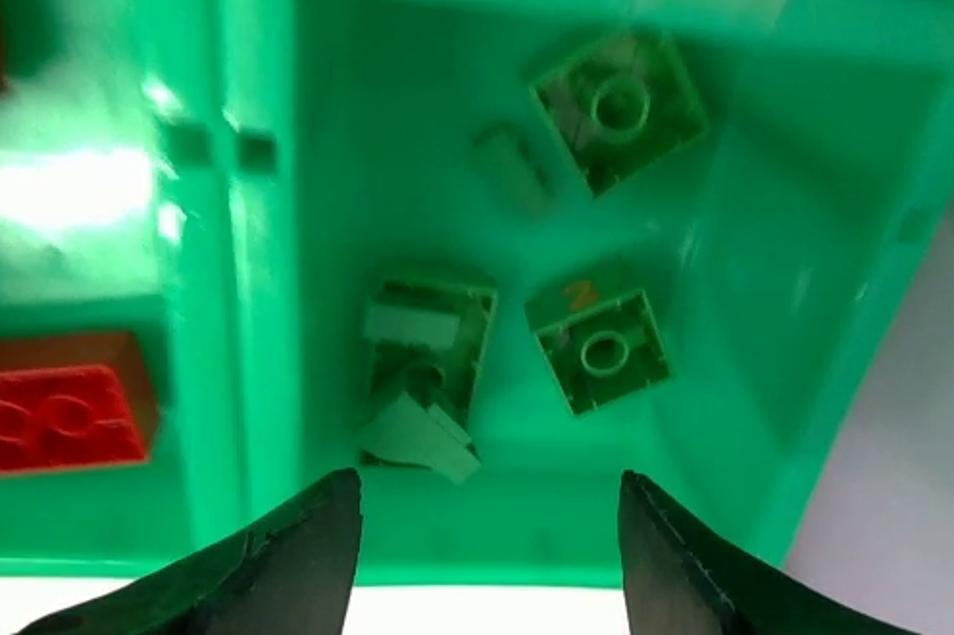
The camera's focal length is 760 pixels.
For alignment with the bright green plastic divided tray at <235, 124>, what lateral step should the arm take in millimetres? 36 left
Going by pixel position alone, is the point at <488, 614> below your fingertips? yes
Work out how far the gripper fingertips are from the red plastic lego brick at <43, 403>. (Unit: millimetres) 127
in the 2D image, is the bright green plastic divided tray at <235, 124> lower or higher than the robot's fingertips higher
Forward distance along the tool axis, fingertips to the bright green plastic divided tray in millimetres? 19
